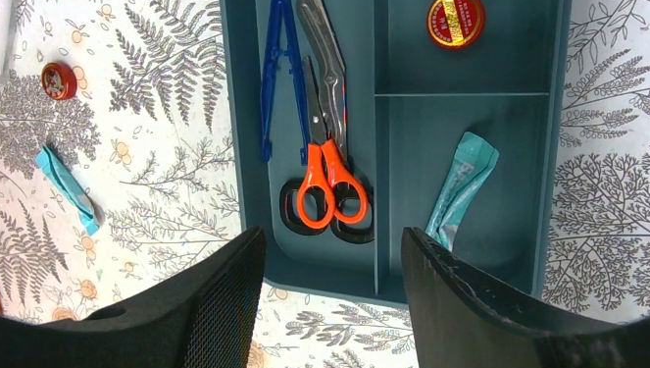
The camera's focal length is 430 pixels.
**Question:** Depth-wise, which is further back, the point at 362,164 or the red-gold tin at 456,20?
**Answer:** the point at 362,164

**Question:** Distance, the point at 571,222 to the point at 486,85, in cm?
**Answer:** 7.8 cm

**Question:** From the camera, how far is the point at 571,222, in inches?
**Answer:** 7.9 in

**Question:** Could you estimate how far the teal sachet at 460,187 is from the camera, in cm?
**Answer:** 20.7 cm

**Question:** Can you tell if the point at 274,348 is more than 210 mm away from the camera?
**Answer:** yep

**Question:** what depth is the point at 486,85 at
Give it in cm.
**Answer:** 19.7 cm

